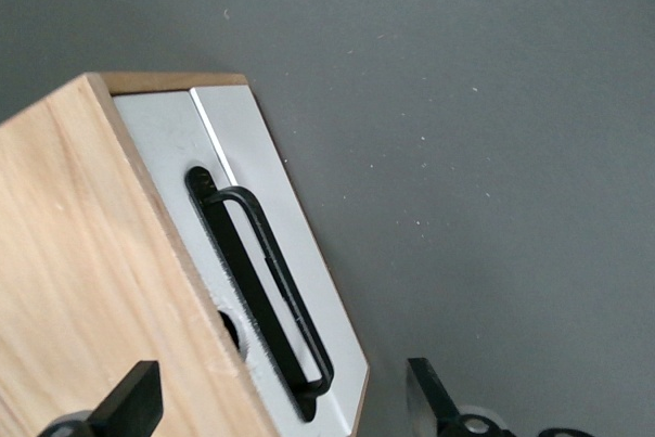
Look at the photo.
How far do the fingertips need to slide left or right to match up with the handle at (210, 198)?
It comes to 5.6 centimetres to the left.
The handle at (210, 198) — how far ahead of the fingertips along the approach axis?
Looks like 11.8 centimetres.
